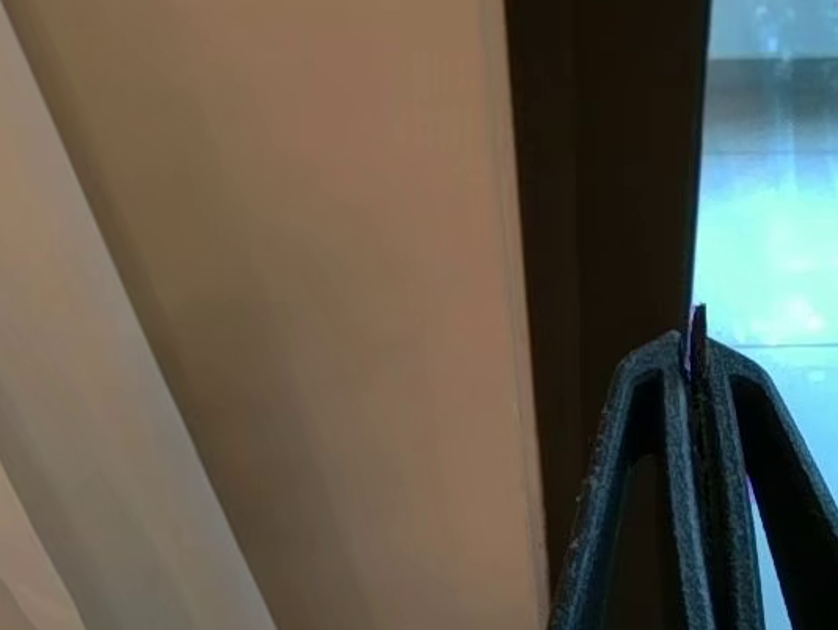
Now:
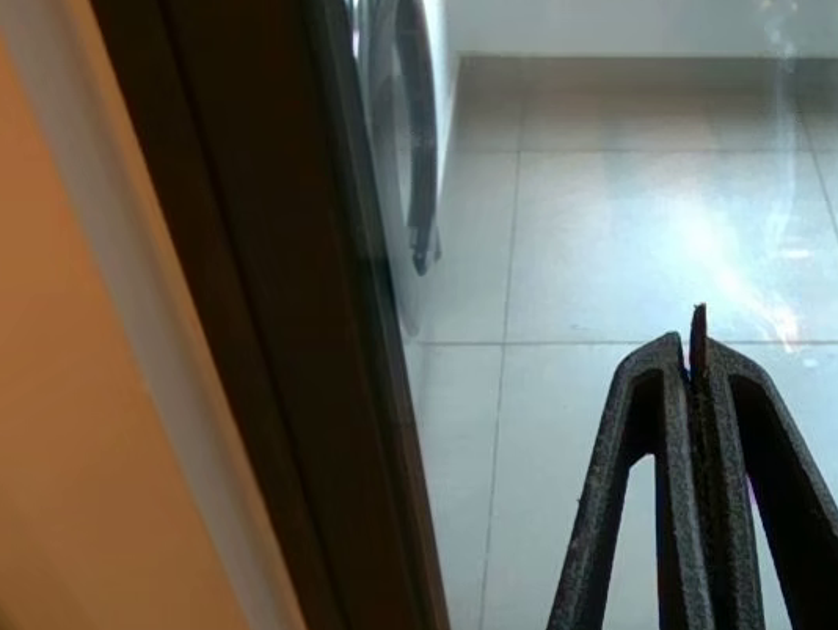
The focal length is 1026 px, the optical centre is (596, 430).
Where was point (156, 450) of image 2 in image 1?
[491, 484]
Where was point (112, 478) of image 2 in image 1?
[439, 513]
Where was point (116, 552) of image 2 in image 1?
[423, 583]
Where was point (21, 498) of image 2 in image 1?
[344, 535]
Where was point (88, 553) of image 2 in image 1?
[394, 586]
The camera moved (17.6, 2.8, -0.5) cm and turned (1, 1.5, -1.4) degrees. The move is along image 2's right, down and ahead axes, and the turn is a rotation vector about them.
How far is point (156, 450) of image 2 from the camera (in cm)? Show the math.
Match in image 1: (491, 484)
Lens distortion: small
With the camera's turn undone = (491, 484) rotated by (-1, -1.5, 1.4) degrees = (462, 499)
Parallax in x = 462 - 156 = 306 px
Pixels from centre = 462 - 596 = -134 px
Depth = (focal length * move right - pixels from centre * move ahead) / parallax = (1026 * 17.6 - (-134) * (-0.5)) / 306 = (18057.6 - 67) / 306 = 17990.6 / 306 = 58.8 cm
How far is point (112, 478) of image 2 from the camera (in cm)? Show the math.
Match in image 1: (439, 513)
Lens distortion: small
With the camera's turn undone = (439, 513) rotated by (-1, -1.5, 1.4) degrees = (409, 527)
Parallax in x = 409 - 112 = 297 px
Pixels from centre = 409 - 596 = -187 px
Depth = (focal length * move right - pixels from centre * move ahead) / parallax = (1026 * 17.6 - (-187) * (-0.5)) / 297 = (18057.6 - 93.5) / 297 = 17964.1 / 297 = 60.5 cm
